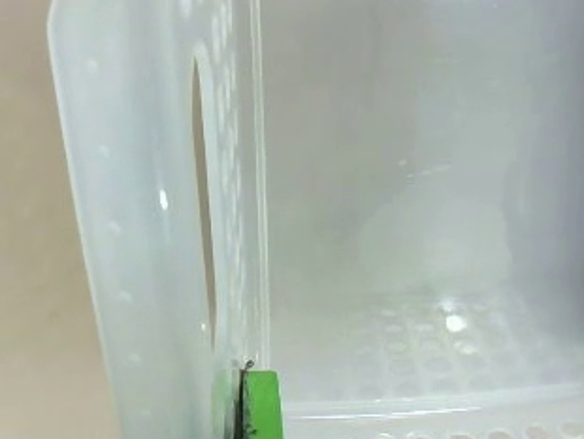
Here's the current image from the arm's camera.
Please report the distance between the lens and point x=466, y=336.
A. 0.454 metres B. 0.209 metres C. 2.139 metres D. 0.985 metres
B
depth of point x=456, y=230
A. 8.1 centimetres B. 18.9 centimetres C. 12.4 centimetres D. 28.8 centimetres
B
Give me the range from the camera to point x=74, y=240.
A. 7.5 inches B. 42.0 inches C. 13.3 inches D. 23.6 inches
A
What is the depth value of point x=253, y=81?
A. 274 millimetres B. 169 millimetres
B
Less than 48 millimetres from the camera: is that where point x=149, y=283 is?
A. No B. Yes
A
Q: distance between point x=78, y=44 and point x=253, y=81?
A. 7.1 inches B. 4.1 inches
B
